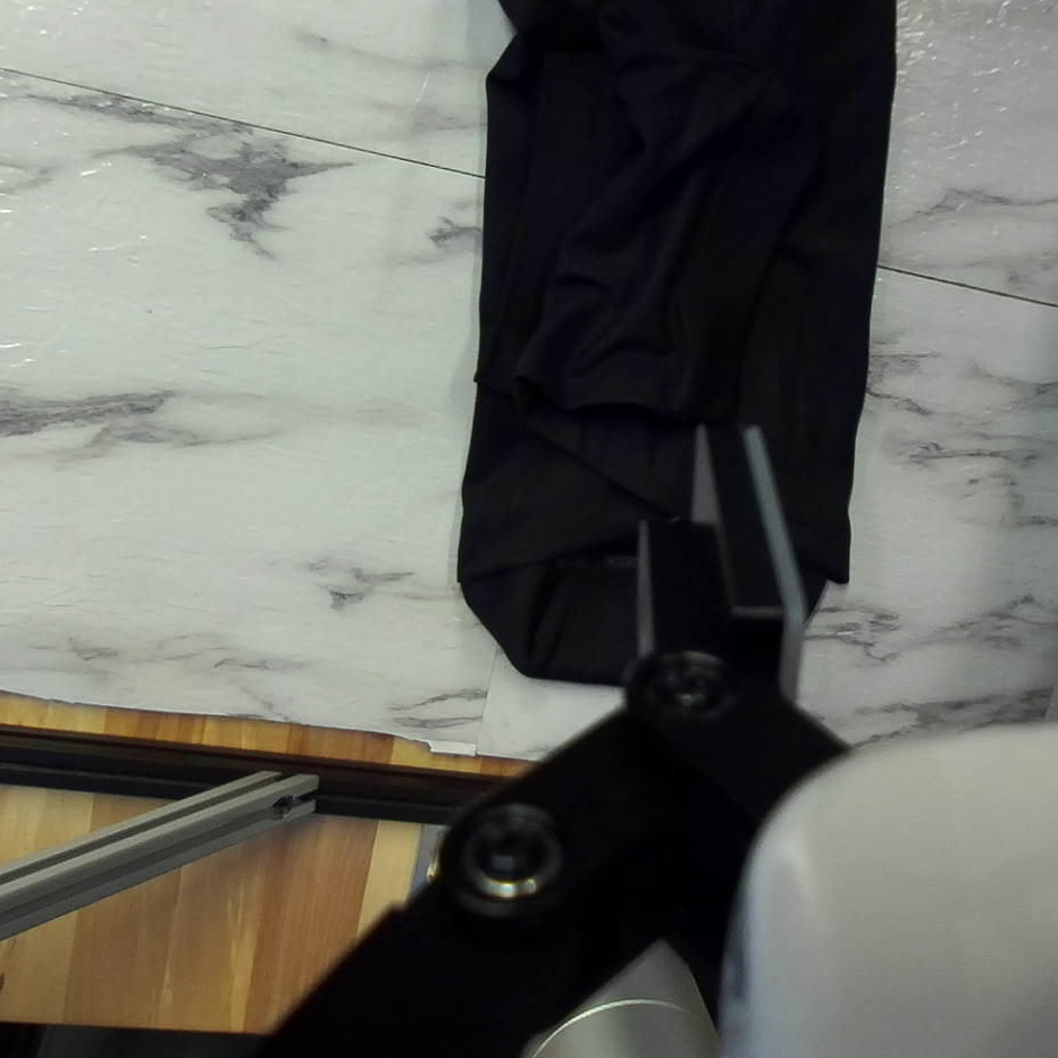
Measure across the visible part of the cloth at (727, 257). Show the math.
Actual size ≈ 18.4 cm
Edge pixels: (484, 257), (875, 257)
Apparent size = 875 - 484 = 391 px
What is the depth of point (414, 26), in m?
0.513
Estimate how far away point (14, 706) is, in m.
0.550
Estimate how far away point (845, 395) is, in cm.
56.4
